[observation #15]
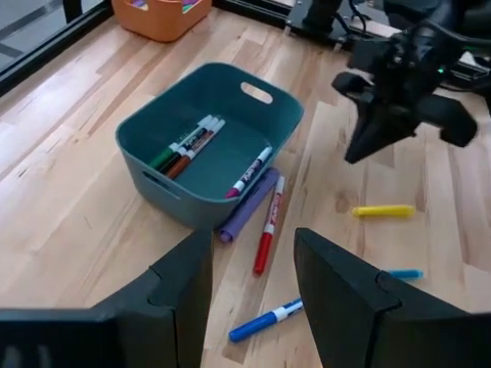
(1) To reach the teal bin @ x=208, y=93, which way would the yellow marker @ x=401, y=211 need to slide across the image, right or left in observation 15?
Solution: left
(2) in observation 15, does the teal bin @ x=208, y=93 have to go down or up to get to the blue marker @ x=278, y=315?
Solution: down
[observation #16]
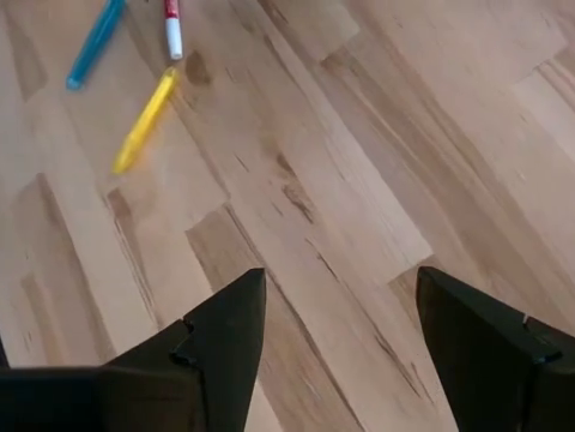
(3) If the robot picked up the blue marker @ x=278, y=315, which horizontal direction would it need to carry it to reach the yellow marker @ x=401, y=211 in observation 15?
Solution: right
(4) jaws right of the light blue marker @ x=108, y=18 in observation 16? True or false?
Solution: True
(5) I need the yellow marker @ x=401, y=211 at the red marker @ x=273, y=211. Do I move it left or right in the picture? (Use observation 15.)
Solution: left
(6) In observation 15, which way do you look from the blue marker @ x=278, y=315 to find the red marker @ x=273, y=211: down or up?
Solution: up
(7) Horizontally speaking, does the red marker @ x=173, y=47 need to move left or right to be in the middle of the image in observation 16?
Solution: right
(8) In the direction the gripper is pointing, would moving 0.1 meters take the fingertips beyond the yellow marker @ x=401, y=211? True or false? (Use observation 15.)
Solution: False
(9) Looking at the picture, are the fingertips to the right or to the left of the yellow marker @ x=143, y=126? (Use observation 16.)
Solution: right
